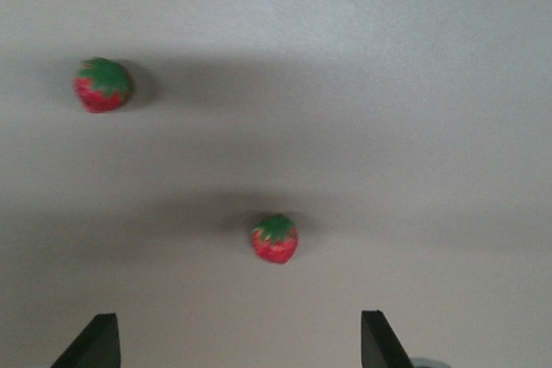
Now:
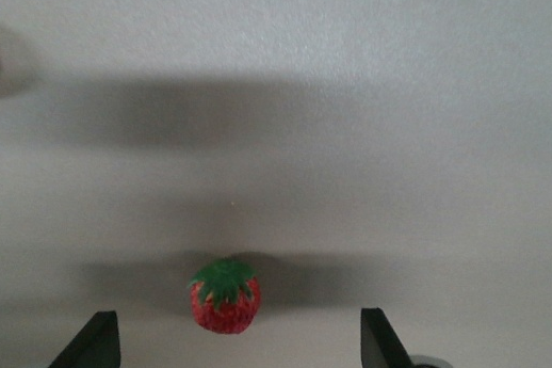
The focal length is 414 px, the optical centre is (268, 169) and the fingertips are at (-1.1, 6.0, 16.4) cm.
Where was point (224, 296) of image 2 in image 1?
[276, 239]
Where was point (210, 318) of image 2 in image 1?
[266, 252]
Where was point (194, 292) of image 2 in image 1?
[256, 236]
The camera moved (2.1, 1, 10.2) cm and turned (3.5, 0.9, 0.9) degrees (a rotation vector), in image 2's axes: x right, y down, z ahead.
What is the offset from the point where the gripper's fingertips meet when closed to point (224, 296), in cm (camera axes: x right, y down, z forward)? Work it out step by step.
Same point in image 1: (276, 239)
Lens distortion: small
Corrected for the turn = (276, 239) rotated by (-3.5, -0.9, -0.9) degrees = (271, 265)
Disparity in x = 271 - 224 = 47 px
Pixels from centre = 271 - 268 = 3 px
Depth = (focal length · move right - pixels from centre · move ahead) / disparity = (414 · 2.1 - 3 · 10.2) / 47 = (869.4 - 30.6) / 47 = 838.8 / 47 = 17.8 cm
Right of the camera = (x - centre x) · depth / focal length = (224 - 268) · 17.8 / 414 = -1.9 cm
Down from the camera = (y - centre y) · depth / focal length = (296 - 169) · 17.8 / 414 = 5.5 cm
From the fingertips = (right, down, depth) - fingertips = (-1.9, 5.5, 17.8) - (-1.1, 6.0, 16.4) = (-0.8, -0.5, 1.4) cm
Between the fingers? maybe
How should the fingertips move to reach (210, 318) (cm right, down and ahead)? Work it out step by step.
Same point in image 1: (266, 252)
Lens distortion: small
Corrected for the turn = (266, 252) rotated by (-3.5, -0.9, -0.9) degrees = (261, 279)
Disparity in x = 261 - 210 = 51 px
Pixels from centre = 261 - 268 = -7 px
Depth = (focal length · move right - pixels from centre · move ahead) / disparity = (414 · 2.1 - (-7) · 10.2) / 51 = (869.4 - (-71.4)) / 51 = 940.8 / 51 = 18.4 cm
Right of the camera = (x - centre x) · depth / focal length = (210 - 268) · 18.4 / 414 = -2.6 cm
Down from the camera = (y - centre y) · depth / focal length = (318 - 169) · 18.4 / 414 = 6.6 cm
From the fingertips = (right, down, depth) - fingertips = (-2.6, 6.6, 18.4) - (-1.1, 6.0, 16.4) = (-1.5, 0.6, 2.0) cm
Between the fingers? no
